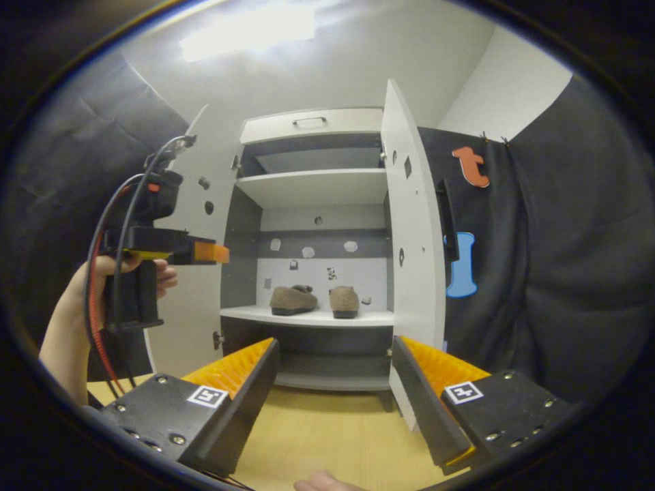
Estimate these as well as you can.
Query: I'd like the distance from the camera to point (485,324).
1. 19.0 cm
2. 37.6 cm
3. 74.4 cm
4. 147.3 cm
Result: 3. 74.4 cm
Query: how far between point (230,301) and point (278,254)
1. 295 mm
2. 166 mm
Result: 1. 295 mm
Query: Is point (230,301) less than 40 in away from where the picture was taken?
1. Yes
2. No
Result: 1. Yes
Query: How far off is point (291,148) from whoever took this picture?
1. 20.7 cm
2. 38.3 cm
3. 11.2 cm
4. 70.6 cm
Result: 4. 70.6 cm
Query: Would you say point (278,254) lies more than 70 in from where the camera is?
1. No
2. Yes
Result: 1. No
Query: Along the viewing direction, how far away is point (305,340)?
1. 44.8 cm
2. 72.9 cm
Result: 2. 72.9 cm
